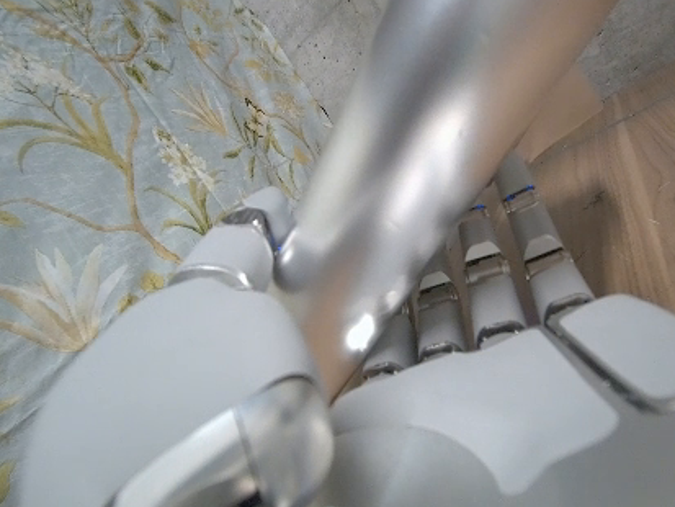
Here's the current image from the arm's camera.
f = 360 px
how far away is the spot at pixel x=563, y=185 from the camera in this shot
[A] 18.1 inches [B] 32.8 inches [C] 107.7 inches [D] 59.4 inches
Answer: [A] 18.1 inches
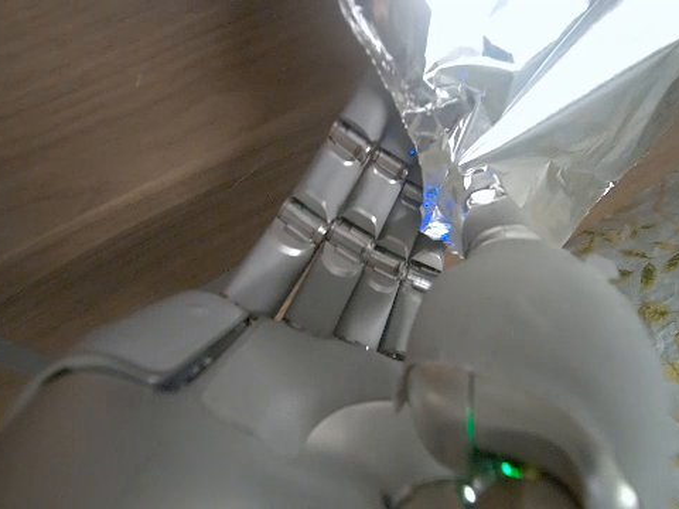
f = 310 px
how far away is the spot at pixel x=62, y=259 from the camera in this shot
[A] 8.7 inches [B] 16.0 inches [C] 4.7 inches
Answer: [A] 8.7 inches
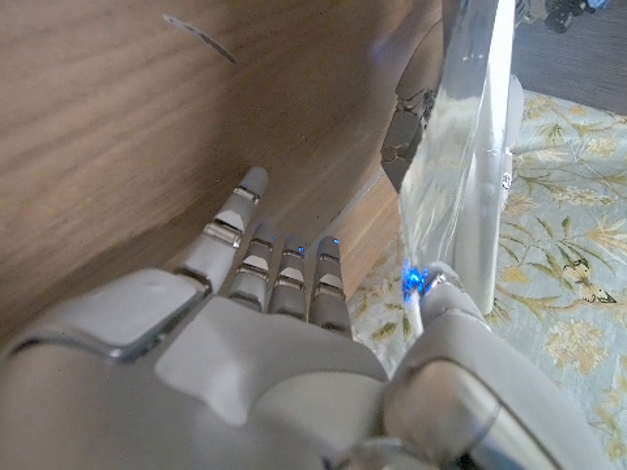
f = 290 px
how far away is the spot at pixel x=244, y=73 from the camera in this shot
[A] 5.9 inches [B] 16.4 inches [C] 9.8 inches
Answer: [A] 5.9 inches
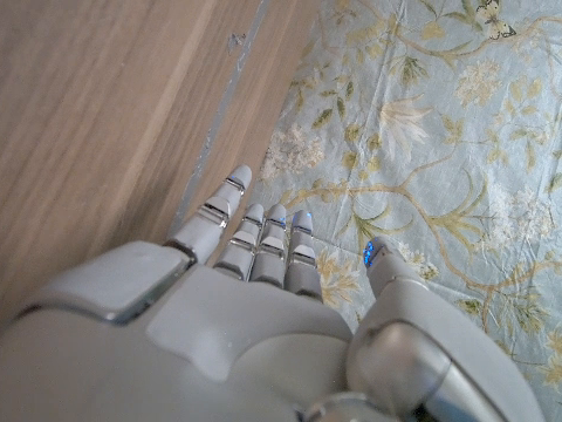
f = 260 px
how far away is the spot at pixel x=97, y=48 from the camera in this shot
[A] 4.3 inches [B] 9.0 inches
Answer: [A] 4.3 inches
